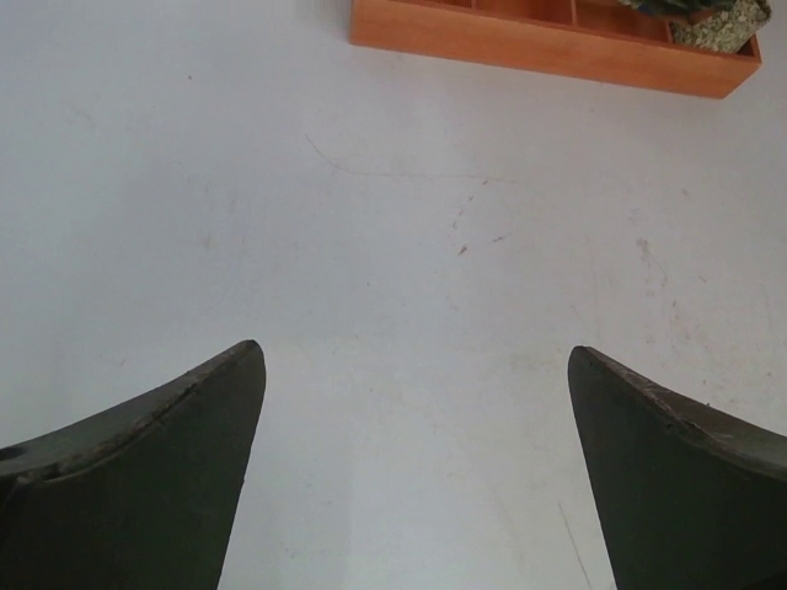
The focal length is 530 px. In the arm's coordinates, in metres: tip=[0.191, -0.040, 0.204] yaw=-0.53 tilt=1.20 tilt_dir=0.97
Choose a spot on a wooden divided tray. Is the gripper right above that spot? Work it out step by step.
Wooden divided tray: pixel (592, 39)
Spot straight below the gripper: (354, 418)
Offset right in the image: about 0.173 m
Offset up in the image: about 0.292 m
Image right, in the arm's axes = (cos(yaw), sin(yaw)) = (cos(-0.53), sin(-0.53)) = (0.863, -0.506)
Image up, in the arm's axes = (-sin(yaw), cos(yaw)) = (0.506, 0.863)
Move = offset right * image right + offset up * image up = 0.173 * (0.863, -0.506) + 0.292 * (0.506, 0.863) = (0.297, 0.164) m
Target = tip + move = (0.191, -0.040) + (0.297, 0.164) = (0.488, 0.124) m
Distance to move = sqrt(0.297^2 + 0.164^2) = 0.339 m
Lined up (within 0.02 m)? 0.339 >= 0.02, so no
